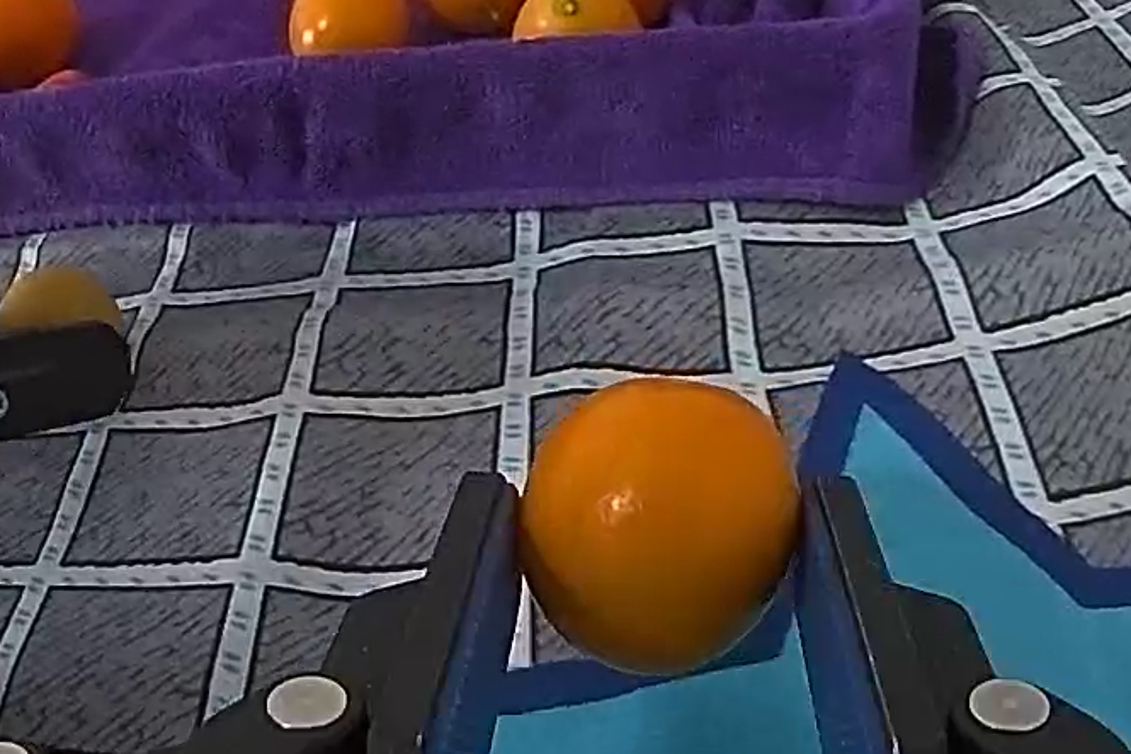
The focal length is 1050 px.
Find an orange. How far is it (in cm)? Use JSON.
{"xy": [660, 497], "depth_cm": 10.2}
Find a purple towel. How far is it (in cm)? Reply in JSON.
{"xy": [793, 75], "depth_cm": 21.6}
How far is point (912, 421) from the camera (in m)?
0.177
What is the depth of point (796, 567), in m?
0.110
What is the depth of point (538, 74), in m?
0.217
